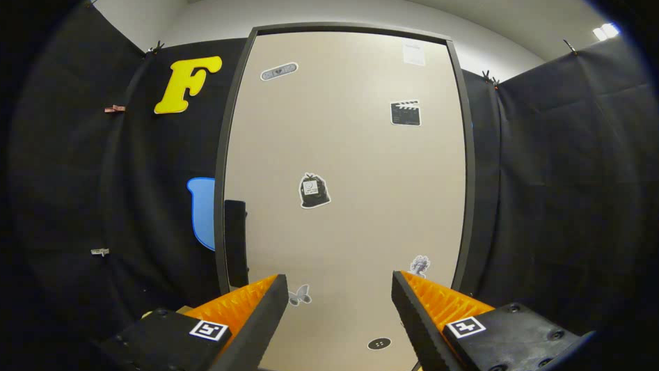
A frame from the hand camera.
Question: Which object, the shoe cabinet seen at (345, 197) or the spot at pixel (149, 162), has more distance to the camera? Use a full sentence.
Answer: Out of the shoe cabinet seen at (345, 197) and the spot at pixel (149, 162), the one further from the camera is the spot at pixel (149, 162).

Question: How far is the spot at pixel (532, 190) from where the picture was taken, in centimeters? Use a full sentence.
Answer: The camera sees the spot at pixel (532, 190) at a depth of 69.1 cm.

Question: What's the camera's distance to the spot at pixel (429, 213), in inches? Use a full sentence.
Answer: The spot at pixel (429, 213) is at a depth of 12.6 in.

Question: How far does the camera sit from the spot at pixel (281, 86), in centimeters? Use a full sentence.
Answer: The camera sees the spot at pixel (281, 86) at a depth of 33.3 cm.

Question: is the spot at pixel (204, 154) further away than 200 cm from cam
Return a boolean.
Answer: false

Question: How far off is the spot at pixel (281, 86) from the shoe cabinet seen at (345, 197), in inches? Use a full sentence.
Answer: The actual distance between the shoe cabinet seen at (345, 197) and the spot at pixel (281, 86) is close to 8.9 in.

